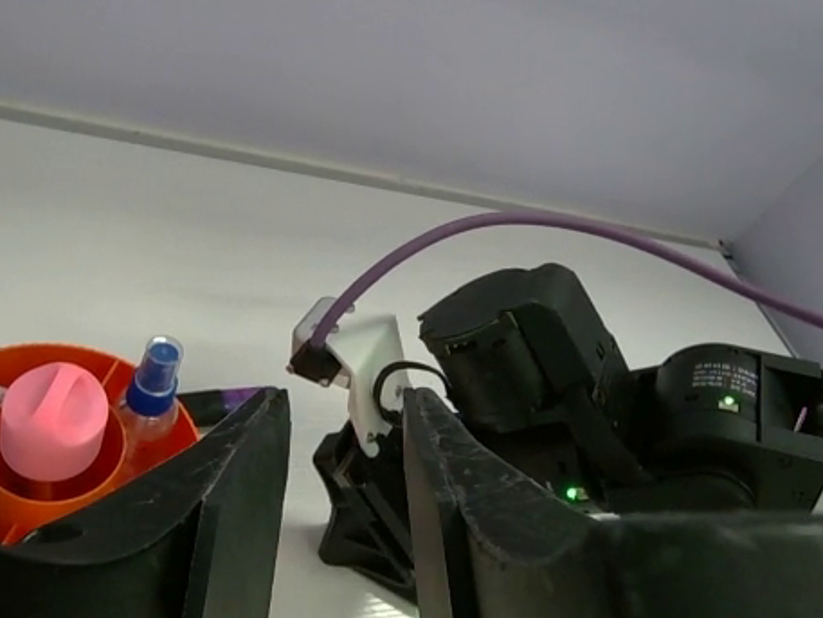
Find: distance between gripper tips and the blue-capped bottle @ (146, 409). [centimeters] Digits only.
22.3
